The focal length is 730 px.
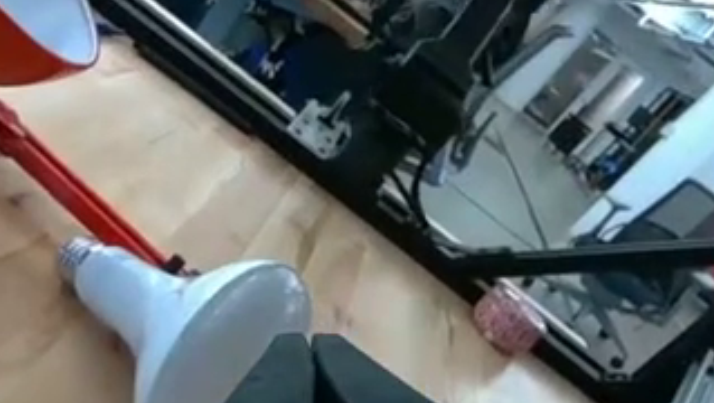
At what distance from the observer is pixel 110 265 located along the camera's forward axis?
313 mm

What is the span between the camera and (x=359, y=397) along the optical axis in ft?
0.267

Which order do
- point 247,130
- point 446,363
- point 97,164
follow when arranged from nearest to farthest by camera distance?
1. point 97,164
2. point 446,363
3. point 247,130

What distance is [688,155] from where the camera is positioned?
4810 millimetres

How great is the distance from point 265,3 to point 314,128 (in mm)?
1571

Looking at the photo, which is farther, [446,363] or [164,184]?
[446,363]

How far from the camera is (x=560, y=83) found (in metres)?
5.150

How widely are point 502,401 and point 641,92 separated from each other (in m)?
4.814

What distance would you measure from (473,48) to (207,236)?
0.338 metres

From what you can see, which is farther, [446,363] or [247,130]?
[247,130]

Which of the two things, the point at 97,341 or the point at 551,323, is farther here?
the point at 551,323

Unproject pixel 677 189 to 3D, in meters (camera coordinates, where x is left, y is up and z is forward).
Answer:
(-1.686, 0.058, 4.167)

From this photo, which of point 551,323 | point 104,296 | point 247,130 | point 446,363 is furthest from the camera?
point 551,323

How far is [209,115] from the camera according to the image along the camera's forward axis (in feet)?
2.202

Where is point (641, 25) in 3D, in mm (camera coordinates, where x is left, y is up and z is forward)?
(-1795, 1122, 5035)

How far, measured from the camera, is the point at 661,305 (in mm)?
4065

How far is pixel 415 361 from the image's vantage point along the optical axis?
0.546 meters

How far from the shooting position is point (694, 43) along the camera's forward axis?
498.6cm

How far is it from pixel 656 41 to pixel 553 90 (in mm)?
672

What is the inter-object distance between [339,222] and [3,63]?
441 millimetres

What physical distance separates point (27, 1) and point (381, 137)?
17.41 inches

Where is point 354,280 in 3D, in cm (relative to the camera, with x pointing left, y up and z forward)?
(0.4, -6.4, 58.9)

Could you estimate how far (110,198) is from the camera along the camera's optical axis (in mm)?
432
